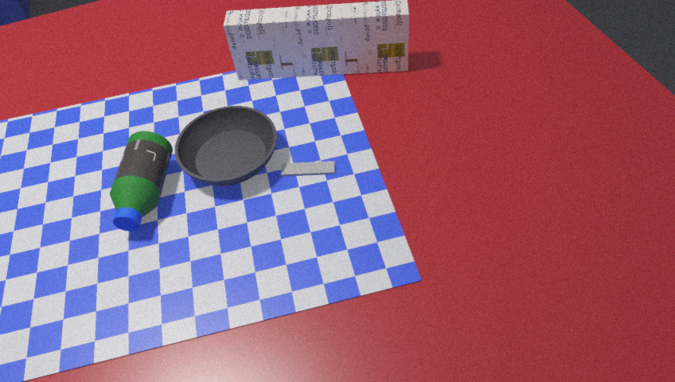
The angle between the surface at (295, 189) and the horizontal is 0 deg.
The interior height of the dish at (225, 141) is 2.7 centimetres.
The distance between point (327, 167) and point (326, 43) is 19.2 centimetres.
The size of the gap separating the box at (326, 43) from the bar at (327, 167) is 17.3 centimetres.
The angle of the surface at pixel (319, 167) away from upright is 90 deg.
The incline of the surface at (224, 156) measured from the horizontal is 0 deg.
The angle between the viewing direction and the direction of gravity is 39 deg.
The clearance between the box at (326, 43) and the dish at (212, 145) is 9.4 centimetres.
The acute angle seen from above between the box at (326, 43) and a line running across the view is 1 deg.
